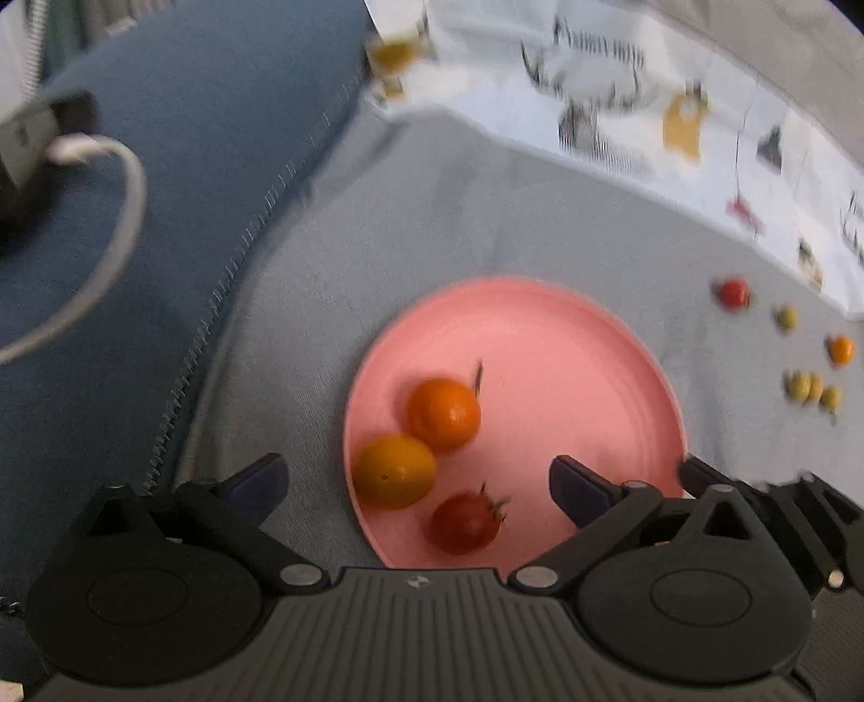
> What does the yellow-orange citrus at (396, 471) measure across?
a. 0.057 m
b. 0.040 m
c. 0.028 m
b.
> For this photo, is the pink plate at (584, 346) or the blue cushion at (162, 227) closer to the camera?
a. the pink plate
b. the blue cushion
b.
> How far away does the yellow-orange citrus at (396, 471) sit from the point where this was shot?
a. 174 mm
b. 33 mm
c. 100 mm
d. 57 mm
a.
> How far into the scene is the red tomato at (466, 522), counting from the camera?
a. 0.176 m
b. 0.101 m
a.
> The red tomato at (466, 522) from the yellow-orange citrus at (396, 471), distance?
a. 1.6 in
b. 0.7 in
a.
